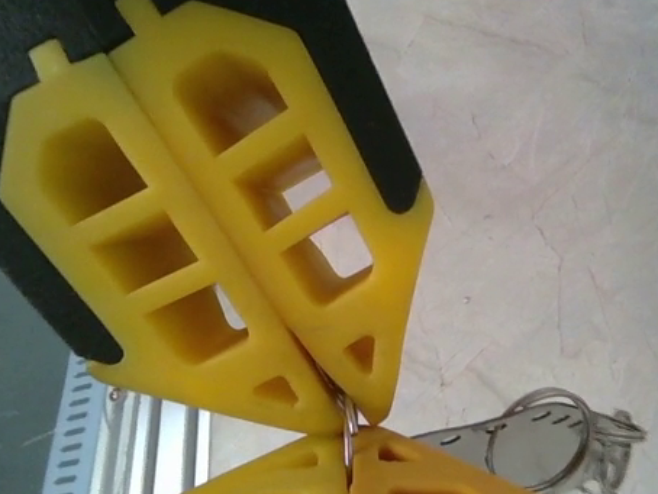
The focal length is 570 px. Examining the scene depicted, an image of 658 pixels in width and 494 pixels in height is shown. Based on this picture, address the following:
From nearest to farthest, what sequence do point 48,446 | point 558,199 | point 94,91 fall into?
point 94,91 → point 558,199 → point 48,446

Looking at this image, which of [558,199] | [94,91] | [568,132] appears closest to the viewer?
[94,91]

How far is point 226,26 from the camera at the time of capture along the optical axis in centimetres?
6.2

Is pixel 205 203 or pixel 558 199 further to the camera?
pixel 558 199

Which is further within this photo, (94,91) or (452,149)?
(452,149)

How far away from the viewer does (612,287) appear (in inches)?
12.37

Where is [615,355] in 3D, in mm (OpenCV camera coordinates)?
(151, 57, 295)

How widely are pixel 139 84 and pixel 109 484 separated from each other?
14.52 inches

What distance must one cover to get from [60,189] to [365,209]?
0.119 feet

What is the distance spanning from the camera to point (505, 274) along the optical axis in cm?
34.3

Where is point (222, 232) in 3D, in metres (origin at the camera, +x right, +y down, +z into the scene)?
(-0.013, -0.002, 0.069)

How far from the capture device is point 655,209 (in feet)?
1.079

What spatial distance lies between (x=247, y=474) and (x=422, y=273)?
0.978ft

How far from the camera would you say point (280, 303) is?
75 millimetres

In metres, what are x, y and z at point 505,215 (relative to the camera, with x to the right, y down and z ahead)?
(0.114, -0.021, 0.365)

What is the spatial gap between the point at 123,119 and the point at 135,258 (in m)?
0.018

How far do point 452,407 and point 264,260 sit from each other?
0.267m

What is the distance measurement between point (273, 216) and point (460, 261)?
300 millimetres

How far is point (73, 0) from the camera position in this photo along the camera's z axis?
2.34 inches

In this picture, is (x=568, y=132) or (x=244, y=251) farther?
(x=568, y=132)

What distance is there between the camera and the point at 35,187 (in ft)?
0.212

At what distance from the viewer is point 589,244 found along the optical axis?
33.3 centimetres

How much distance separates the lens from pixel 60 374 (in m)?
0.439
